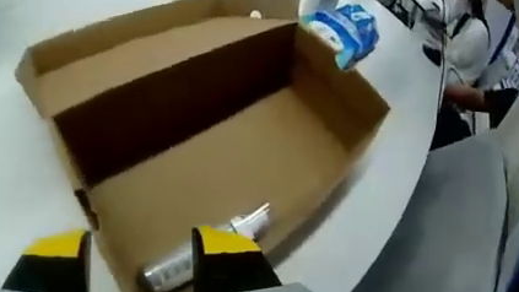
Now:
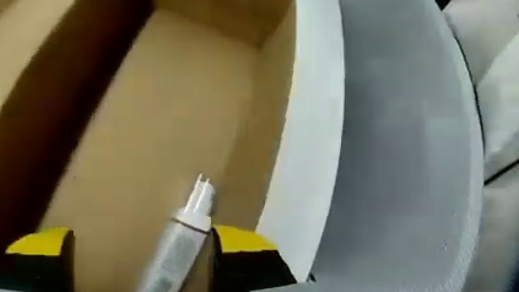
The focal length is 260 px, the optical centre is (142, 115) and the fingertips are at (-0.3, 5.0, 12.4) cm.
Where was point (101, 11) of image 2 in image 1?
[245, 63]
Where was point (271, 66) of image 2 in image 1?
[346, 163]
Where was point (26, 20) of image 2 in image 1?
[191, 37]
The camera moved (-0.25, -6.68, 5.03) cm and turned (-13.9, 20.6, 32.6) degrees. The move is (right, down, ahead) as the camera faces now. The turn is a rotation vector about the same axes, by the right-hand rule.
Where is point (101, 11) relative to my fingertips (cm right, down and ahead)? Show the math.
Same point in image 1: (245, 63)
Lens distortion: too large to triangulate
Depth by eye ~ 20.0 cm
Right of the camera ~ -3.4 cm
Down from the camera ~ -8.6 cm
Offset = (right, down, depth) - fingertips = (-3.4, -8.6, 20.0) - (-0.3, 5.0, 12.4) = (-3.1, -13.6, 7.6) cm
Is that point where the fingertips would close? no
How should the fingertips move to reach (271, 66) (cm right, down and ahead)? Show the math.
Same point in image 1: (346, 163)
Lens distortion: too large to triangulate
Depth by eye ~ 19.3 cm
Right of the camera ~ 10.7 cm
Down from the camera ~ -4.0 cm
Offset = (right, down, depth) - fingertips = (10.7, -4.0, 19.3) - (-0.3, 5.0, 12.4) = (11.0, -9.0, 6.9) cm
Is that point where the fingertips would close? no
